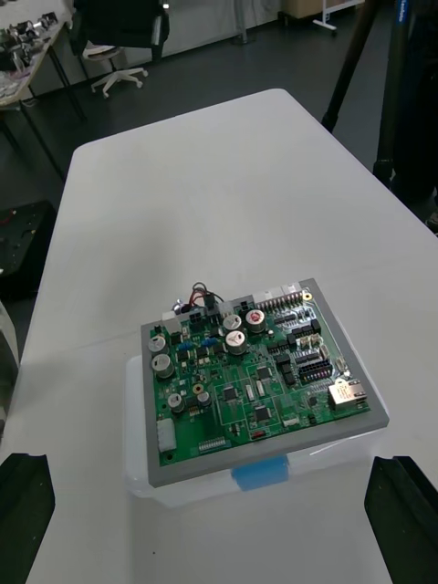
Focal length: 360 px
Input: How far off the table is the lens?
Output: Roughly 42.5cm.
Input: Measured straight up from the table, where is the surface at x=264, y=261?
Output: Roughly 0.0cm.
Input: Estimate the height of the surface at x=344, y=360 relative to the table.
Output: Roughly 14.3cm.
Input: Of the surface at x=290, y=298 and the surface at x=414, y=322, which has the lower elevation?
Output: The surface at x=414, y=322.
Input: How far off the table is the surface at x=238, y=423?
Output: Roughly 13.8cm.
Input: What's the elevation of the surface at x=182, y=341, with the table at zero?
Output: Roughly 14.2cm.
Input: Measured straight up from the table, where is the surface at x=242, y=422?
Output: Roughly 13.9cm.
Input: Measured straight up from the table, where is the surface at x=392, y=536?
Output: Roughly 31.6cm.
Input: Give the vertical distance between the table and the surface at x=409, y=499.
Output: Roughly 33.0cm.
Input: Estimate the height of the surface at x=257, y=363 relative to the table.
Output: Roughly 14.0cm.
